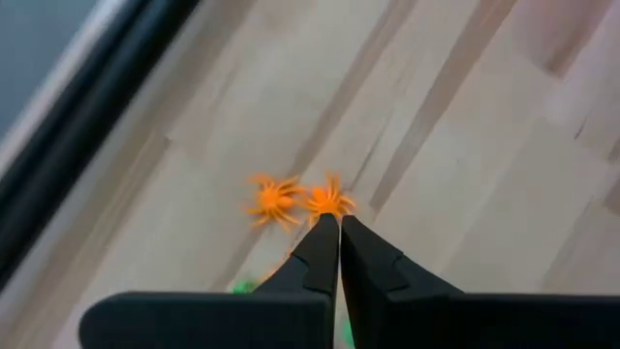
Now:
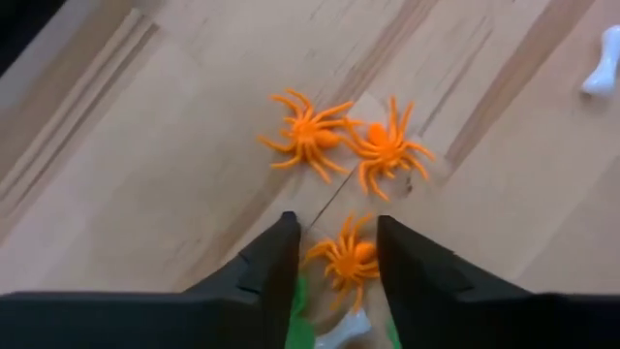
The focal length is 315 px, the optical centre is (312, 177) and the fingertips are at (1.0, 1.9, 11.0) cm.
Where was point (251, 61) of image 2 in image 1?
[232, 158]
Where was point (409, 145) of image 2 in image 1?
[342, 201]
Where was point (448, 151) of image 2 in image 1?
[371, 199]
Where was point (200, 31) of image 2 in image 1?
[196, 141]
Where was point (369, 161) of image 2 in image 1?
[316, 213]
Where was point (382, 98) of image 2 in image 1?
[322, 168]
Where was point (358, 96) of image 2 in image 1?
[304, 170]
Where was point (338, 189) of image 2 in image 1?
[297, 235]
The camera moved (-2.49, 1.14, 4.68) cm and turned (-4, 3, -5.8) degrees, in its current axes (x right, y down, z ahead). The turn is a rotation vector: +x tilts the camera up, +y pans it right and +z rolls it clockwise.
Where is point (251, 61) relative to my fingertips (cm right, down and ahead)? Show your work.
Match in image 1: (232, 158)
Lens distortion: small
With the camera's turn undone = (232, 158) rotated by (4, -3, 5.8) degrees = (217, 126)
Shift in y = 126 - 61 = 65 px
Pixels from centre = 126 - 177 = -51 px
Depth = (focal length * move down - pixels from centre * move ahead) / shift = (315 * 1.14 - (-51) * 4.68) / 65 = (359.1 - (-238.68)) / 65 = 597.78 / 65 = 9.2 cm
Right of the camera = (x - centre x) * depth / focal length = (251 - 312) * 9.2 / 315 = -1.8 cm
Down from the camera = (y - centre y) * depth / focal length = (61 - 177) * 9.2 / 315 = -3.4 cm
Offset = (right, down, depth) - fingertips = (-1.8, -3.4, 9.2) - (1.0, 1.9, 11.0) = (-2.8, -5.3, -1.8) cm
Is that point where the fingertips would close? no
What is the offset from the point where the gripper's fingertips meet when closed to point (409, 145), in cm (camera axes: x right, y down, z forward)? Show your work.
Match in image 1: (342, 201)
Lens distortion: small
With the camera's turn undone = (342, 201) rotated by (4, -3, 5.8) degrees = (324, 181)
Shift in x = 324 - 409 = -85 px
Pixels from centre = 324 - 312 = 12 px
Depth = (focal length * move right - pixels from centre * move ahead) / shift = (315 * (-2.49) - 12 * 4.68) / (-85) = (-784.35 - 56.16) / (-85) = -840.51 / (-85) = 9.9 cm
Right of the camera = (x - centre x) * depth / focal length = (409 - 312) * 9.9 / 315 = 3.0 cm
Down from the camera = (y - centre y) * depth / focal length = (145 - 177) * 9.9 / 315 = -1.0 cm
Offset = (right, down, depth) - fingertips = (3.0, -1.0, 9.9) - (1.0, 1.9, 11.0) = (2.0, -2.9, -1.1) cm
Is that point where the fingertips would close? no
